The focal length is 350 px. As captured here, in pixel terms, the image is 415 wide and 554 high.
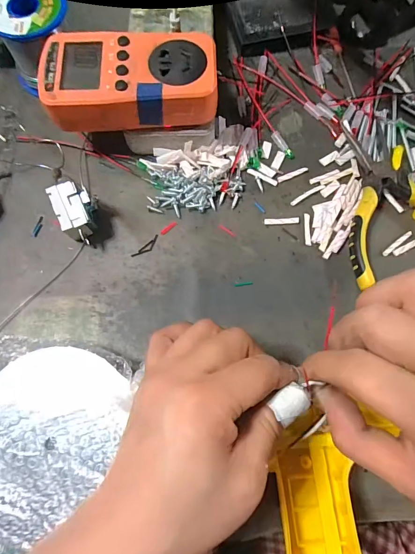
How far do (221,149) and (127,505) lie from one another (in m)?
0.26

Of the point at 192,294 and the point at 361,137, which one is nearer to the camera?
the point at 192,294

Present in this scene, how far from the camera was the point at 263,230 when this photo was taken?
0.938ft

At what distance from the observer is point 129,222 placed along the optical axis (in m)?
0.29

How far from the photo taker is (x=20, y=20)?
272 millimetres

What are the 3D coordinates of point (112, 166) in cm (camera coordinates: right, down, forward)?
(-8.3, -9.6, 30.4)

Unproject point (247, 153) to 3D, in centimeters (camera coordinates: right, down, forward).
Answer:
(3.4, -10.6, 30.1)

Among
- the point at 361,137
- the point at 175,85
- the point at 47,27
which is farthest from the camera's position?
the point at 361,137

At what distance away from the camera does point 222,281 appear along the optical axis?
0.27 m

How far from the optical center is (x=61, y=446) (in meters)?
0.21

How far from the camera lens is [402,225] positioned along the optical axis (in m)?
0.29

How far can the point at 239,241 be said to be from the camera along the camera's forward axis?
283mm

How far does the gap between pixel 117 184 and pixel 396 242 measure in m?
0.24

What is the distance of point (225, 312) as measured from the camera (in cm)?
26.6

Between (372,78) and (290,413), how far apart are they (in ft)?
1.03

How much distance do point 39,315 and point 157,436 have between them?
16.0 centimetres

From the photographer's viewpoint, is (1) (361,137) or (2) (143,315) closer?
(2) (143,315)

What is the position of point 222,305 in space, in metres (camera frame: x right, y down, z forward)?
(0.012, 0.022, 0.268)

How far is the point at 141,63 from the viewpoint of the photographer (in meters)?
0.25

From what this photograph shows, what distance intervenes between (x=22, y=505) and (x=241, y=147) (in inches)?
11.77

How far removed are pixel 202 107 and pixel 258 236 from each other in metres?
0.11

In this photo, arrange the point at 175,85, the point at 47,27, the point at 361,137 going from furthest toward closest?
1. the point at 361,137
2. the point at 47,27
3. the point at 175,85

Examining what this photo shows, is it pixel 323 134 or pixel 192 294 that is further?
pixel 323 134
